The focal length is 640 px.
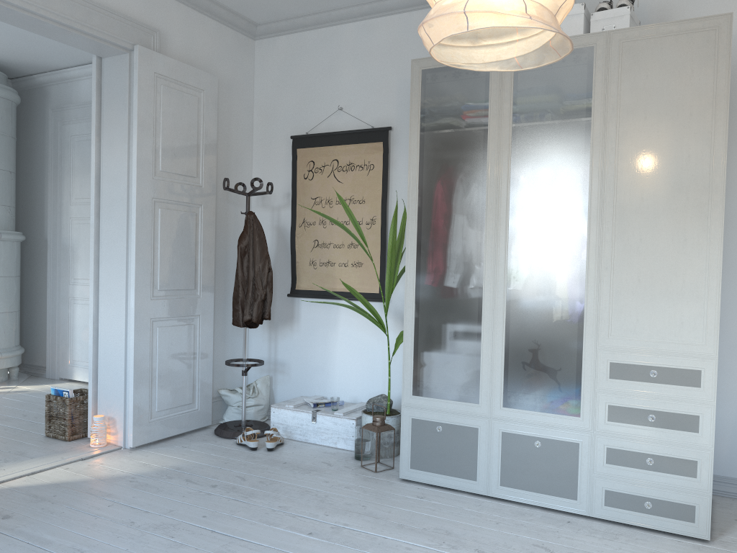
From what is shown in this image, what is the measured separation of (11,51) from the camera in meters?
5.27

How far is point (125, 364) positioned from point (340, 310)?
1.41 metres

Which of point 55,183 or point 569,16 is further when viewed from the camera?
point 55,183

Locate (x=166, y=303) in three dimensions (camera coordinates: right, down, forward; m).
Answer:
(-1.24, 0.09, 3.91)

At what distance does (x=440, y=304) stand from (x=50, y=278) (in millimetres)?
3658

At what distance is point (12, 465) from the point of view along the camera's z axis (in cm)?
338

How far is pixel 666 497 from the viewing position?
272 centimetres

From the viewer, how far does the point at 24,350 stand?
621 centimetres

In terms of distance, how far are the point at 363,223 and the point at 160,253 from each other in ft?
4.27

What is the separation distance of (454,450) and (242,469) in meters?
1.16

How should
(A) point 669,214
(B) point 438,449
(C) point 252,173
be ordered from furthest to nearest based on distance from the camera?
(C) point 252,173 > (B) point 438,449 > (A) point 669,214

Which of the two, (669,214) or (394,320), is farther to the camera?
(394,320)

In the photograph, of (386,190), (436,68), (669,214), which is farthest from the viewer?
(436,68)

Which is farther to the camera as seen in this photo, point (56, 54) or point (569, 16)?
point (56, 54)

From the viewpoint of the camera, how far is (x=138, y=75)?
3.66 m

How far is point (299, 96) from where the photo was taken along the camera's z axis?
4.50 meters

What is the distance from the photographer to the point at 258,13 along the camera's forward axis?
4348mm

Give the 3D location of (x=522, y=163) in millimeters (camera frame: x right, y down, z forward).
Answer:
(1426, -1149, 5894)

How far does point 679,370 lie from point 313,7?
317 centimetres

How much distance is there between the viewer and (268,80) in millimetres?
4625

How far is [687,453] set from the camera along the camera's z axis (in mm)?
2681

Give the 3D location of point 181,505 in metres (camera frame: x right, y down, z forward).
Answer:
(-0.85, 0.99, 2.91)

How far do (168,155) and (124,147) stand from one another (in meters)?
0.25
